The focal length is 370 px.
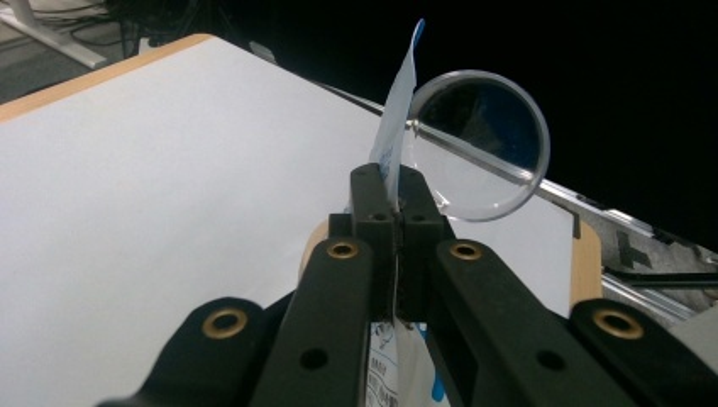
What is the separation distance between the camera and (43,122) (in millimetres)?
322

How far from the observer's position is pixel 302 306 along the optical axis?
2.43 inches

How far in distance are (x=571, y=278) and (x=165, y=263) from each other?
0.364 metres

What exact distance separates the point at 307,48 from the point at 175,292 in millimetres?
1122

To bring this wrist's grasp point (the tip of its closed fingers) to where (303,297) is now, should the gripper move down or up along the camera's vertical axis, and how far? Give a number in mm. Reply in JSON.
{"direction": "down", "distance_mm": 21}

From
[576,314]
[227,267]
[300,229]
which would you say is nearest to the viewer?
[576,314]

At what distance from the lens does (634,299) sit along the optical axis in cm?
132.4

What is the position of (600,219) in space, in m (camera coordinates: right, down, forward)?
(1.083, 0.072, 1.637)

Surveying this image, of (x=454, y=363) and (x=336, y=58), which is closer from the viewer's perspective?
(x=454, y=363)

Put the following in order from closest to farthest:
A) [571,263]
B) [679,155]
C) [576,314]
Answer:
[576,314]
[571,263]
[679,155]

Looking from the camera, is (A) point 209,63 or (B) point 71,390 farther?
(A) point 209,63

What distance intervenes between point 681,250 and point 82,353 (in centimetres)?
213.1

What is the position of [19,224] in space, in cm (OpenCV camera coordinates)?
(-23.9, 1.5, 25.7)

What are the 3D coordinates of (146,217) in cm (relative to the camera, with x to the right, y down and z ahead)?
(-16.5, 1.1, 28.5)

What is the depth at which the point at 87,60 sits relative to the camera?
4.574 ft

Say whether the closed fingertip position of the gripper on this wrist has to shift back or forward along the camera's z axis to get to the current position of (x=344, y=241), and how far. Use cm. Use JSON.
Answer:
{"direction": "back", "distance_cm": 2.6}

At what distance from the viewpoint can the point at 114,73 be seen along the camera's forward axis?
397 mm

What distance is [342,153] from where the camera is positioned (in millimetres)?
393

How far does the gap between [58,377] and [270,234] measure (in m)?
0.155

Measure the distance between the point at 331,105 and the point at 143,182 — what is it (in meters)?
0.227

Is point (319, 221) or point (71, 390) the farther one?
point (319, 221)

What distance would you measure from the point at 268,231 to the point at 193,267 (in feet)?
0.207

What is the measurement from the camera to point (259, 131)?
1.261ft

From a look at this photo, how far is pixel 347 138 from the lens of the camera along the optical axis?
41.3 cm

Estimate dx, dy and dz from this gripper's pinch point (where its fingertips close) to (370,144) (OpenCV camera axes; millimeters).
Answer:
(8, -61, 307)

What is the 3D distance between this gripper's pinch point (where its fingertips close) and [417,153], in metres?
0.108

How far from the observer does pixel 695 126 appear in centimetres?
100.4
